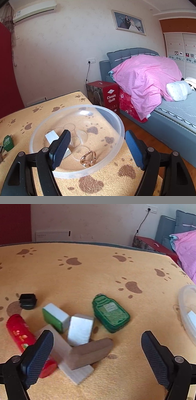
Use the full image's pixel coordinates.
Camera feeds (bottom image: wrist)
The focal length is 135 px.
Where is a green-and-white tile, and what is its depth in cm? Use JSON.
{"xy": [55, 316], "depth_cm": 17.8}
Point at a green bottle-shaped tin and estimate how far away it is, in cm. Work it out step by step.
Position in the image: (110, 314)
Endpoints: (94, 297), (123, 327)
Apparent span = sqrt((123 - 94)^2 + (327 - 297)^2) = 42 px
Actual span: about 6.8 cm
Distance = focal length * actual span / apparent span = 135 * 6.8 / 42 = 21.9 cm
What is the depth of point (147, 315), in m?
0.242
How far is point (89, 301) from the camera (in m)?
0.247
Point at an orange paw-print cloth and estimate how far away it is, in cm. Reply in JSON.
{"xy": [74, 278], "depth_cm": 29.1}
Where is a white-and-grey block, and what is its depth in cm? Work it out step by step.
Position in the image: (80, 329)
Endpoints: (68, 328), (91, 333)
Apparent span = sqrt((91 - 68)^2 + (333 - 328)^2) = 24 px
Actual span: about 3.2 cm
Distance = focal length * actual span / apparent span = 135 * 3.2 / 24 = 18.0 cm
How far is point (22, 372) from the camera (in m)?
0.062
